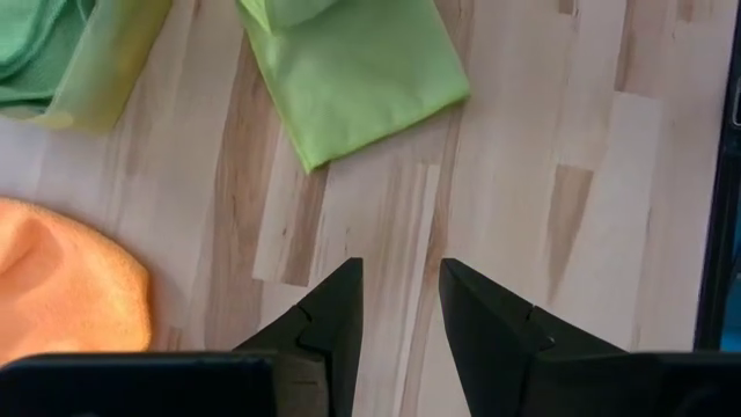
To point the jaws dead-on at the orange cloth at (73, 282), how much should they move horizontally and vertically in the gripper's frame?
left by 24.1 centimetres, down by 9.2 centimetres
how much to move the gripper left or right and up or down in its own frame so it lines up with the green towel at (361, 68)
left by 2.0 centimetres, up by 6.1 centimetres
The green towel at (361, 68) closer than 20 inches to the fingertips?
yep
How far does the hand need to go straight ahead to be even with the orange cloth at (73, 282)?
15.2 centimetres
